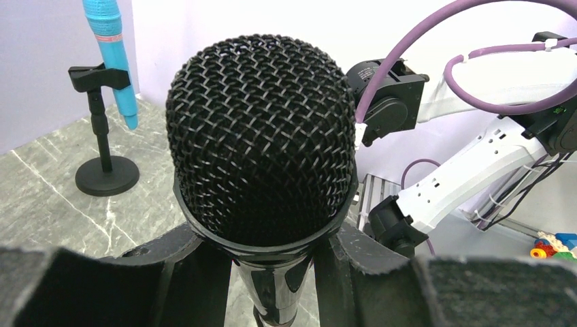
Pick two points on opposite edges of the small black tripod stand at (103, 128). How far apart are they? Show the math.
True size ≈ 23.5 cm
Opposite edges: (100, 65), (108, 195)
Apparent size = √((108 − 100)² + (195 − 65)²) = 130 px
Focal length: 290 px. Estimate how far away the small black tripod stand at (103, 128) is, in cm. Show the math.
Distance from the camera = focal length × true size ÷ apparent size = 290 × 23.5 ÷ 130 = 52.4 cm
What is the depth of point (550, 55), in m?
0.308
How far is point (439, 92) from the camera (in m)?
0.305
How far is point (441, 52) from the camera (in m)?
0.585
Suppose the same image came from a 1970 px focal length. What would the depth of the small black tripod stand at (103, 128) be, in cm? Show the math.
Distance from the camera = focal length × true size ÷ apparent size = 1970 × 23.5 ÷ 130 = 356.1 cm
